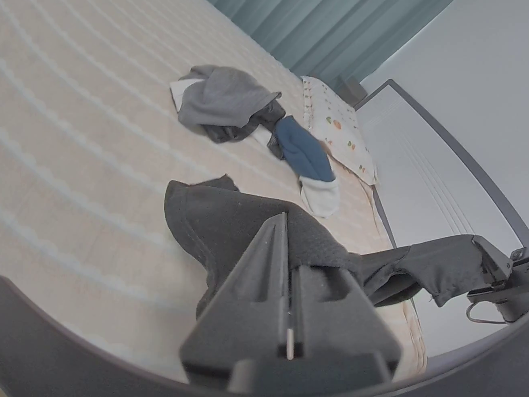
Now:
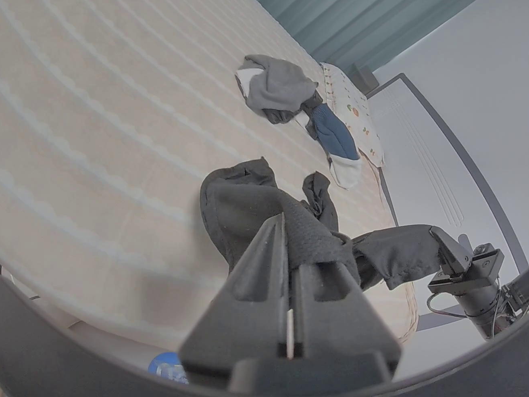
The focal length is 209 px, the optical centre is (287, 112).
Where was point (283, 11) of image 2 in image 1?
[259, 26]
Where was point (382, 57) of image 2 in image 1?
[368, 65]
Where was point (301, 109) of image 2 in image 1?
[257, 124]
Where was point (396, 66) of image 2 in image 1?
[384, 73]
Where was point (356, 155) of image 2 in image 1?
[331, 176]
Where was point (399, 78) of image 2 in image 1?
[388, 84]
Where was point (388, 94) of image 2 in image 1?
[377, 103]
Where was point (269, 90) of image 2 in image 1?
[204, 101]
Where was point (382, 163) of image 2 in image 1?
[375, 180]
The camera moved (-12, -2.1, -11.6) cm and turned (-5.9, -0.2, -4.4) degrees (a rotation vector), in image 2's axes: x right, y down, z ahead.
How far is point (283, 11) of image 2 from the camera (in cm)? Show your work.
In image 1: (259, 26)
Lens distortion: too large to triangulate
Estimated depth ≈ 151.9 cm
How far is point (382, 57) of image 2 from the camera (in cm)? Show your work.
In image 1: (368, 65)
Lens distortion: too large to triangulate
Estimated depth ≈ 170.4 cm
